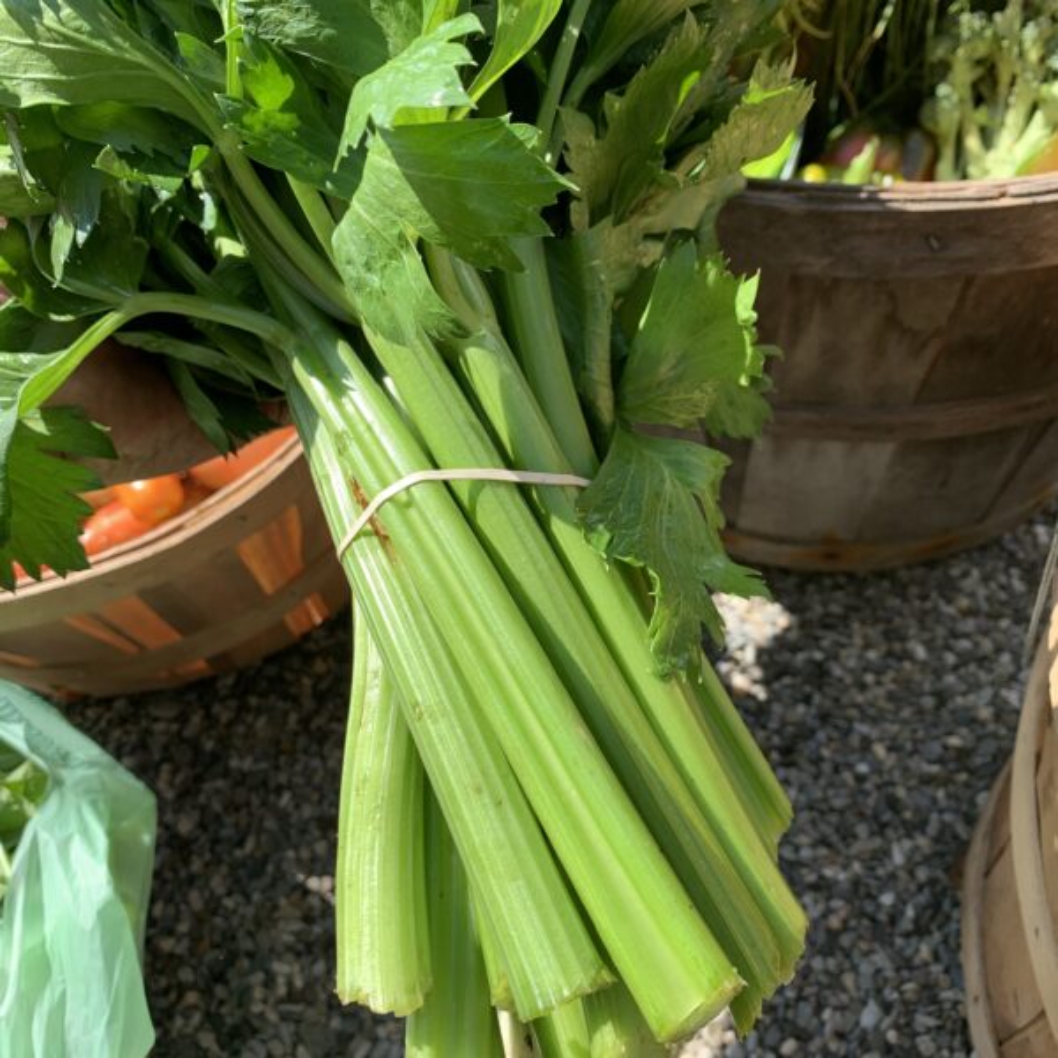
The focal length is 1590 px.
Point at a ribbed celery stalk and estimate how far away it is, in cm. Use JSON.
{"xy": [632, 649], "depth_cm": 51.1}
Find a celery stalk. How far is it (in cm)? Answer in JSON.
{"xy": [521, 704], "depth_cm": 48.9}
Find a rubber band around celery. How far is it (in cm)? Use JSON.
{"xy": [454, 476], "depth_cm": 50.6}
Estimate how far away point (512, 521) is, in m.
0.508
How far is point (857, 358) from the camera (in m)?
0.744
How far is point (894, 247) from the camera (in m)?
0.678
